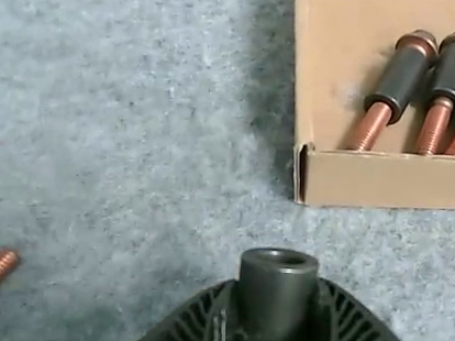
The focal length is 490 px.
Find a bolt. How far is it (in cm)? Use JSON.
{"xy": [412, 61], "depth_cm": 22.3}
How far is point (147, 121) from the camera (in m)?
0.220
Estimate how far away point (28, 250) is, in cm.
18.7
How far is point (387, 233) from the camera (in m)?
0.197
